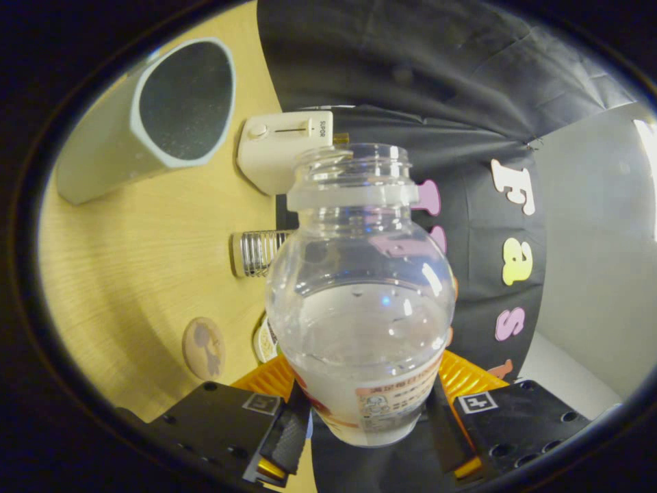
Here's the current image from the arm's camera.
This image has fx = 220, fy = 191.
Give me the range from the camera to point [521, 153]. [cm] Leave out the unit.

84.9

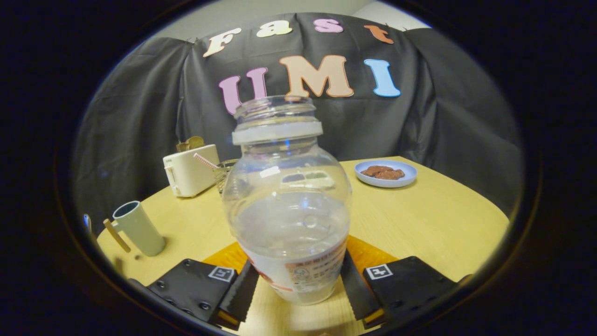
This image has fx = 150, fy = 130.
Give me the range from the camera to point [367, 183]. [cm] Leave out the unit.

37.7

